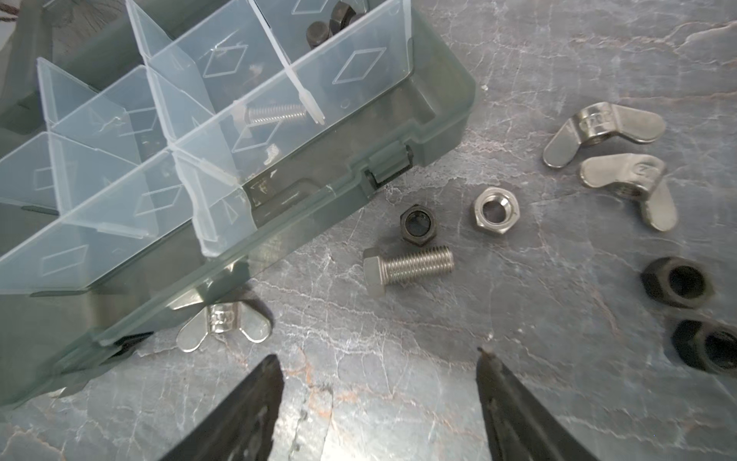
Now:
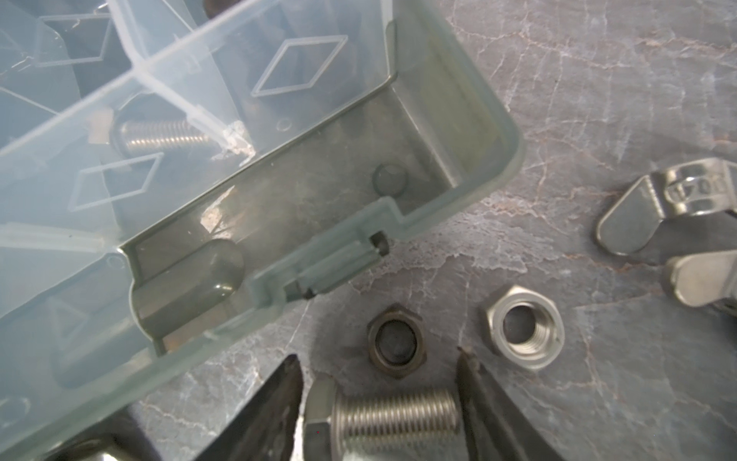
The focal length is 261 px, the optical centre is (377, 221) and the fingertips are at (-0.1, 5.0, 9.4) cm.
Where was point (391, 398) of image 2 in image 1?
[413, 253]
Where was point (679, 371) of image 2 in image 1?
[597, 236]
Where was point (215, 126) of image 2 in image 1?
[311, 102]
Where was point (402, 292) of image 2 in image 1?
[420, 202]
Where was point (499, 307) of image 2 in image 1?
[480, 198]
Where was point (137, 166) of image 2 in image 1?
[257, 133]
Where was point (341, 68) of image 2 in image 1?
[380, 68]
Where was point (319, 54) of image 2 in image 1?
[369, 59]
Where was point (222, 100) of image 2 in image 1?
[315, 87]
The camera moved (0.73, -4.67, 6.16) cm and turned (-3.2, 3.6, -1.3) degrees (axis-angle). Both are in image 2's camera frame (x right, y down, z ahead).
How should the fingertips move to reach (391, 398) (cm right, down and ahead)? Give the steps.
Same point in image 1: (413, 253)
Lens distortion: small
Without the rotation = (413, 253) rotated by (3.2, -3.6, 1.3) degrees = (396, 239)
Shift in y = 239 - 398 = -159 px
Pixels from centre = 239 - 221 = 18 px
Depth = (focal length · move down - pixels from centre · move ahead) / shift = (261 · (-4.67) - 18 · 6.16) / (-159) = (-1218.87 - 110.88) / (-159) = -1329.75 / (-159) = 8.4 cm
Right of the camera ≈ 0.4 cm
Down from the camera ≈ 5.3 cm
From the fingertips = (right, down, depth) - fingertips = (0.4, 5.3, 8.4) - (-0.1, 5.0, 9.4) = (0.5, 0.3, -1.0) cm
Is that point where the fingertips would close? yes
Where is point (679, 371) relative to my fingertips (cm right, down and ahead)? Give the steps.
Same point in image 1: (597, 236)
Lens distortion: small
Without the rotation = (597, 236) rotated by (3.2, -3.6, 1.3) degrees = (570, 226)
Shift in y = 226 - 371 = -145 px
Pixels from centre = 226 - 221 = 5 px
Depth = (focal length · move down - pixels from centre · move ahead) / shift = (261 · (-4.67) - 5 · 6.16) / (-145) = (-1218.87 - 30.8) / (-145) = -1249.67 / (-145) = 8.6 cm
Right of the camera ≈ 10.0 cm
Down from the camera ≈ 4.7 cm
From the fingertips = (right, down, depth) - fingertips = (10.0, 4.7, 8.6) - (-0.1, 5.0, 9.4) = (10.1, -0.3, -0.8) cm
Is that point where the fingertips would close? no
